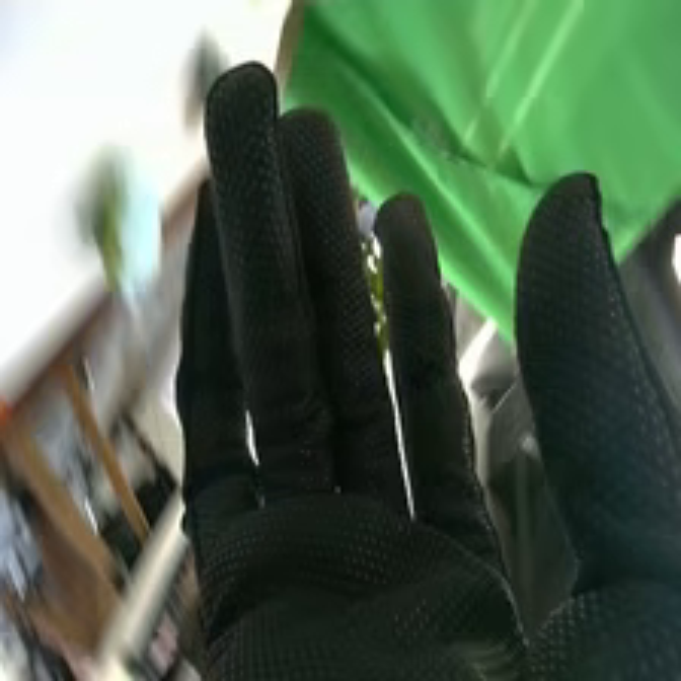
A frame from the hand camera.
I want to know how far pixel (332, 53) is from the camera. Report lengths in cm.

127.9 cm

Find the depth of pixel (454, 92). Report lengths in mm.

1190 mm

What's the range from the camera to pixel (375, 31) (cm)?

121.2 cm

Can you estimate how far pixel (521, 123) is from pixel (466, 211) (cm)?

24.3 cm

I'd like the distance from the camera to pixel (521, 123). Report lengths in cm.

115.8 cm

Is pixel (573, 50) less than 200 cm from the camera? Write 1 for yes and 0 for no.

1

